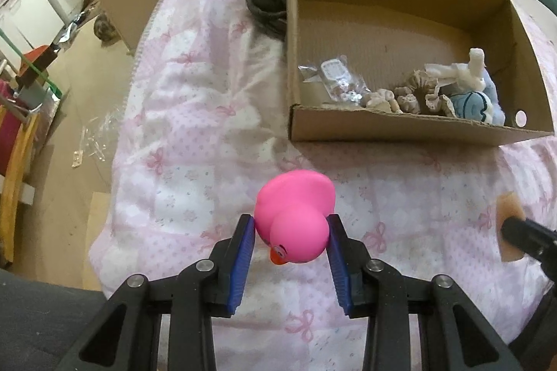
1. What should the robot do to move the pink rubber duck at [294, 220] to where the cardboard box at [408, 127] is? Give the distances along the camera's left/right, up/down and forward/back.
A. 0.079 metres to the left, 0.049 metres down, 0.044 metres forward B. 0.079 metres to the right, 0.049 metres up, 0.044 metres forward C. 0.079 metres to the left, 0.049 metres up, 0.044 metres forward D. 0.079 metres to the right, 0.049 metres down, 0.044 metres forward
B
2. Would the pink rubber duck at [294, 220] be narrow enough to fit between fingers spread 0.023 metres apart?
A. No B. Yes
A
